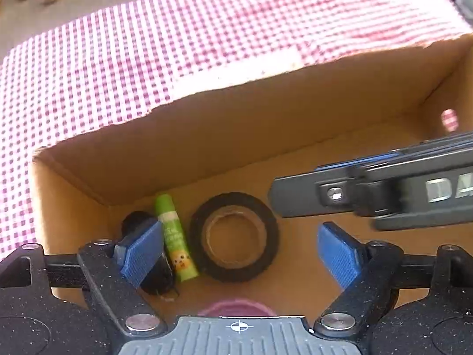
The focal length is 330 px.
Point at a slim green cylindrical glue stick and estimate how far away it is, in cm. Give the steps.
Location: (174, 237)
Endpoints: (159, 195), (188, 280)
Apparent size = √((188 - 159)² + (280 - 195)²) = 90 px
Actual size ≈ 6.5 cm
Depth = focal length · actual size / apparent size = 330 · 6.5 / 90 = 23.8 cm
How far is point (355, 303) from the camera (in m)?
0.07
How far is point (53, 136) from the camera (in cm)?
26.6
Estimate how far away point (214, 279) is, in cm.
22.5
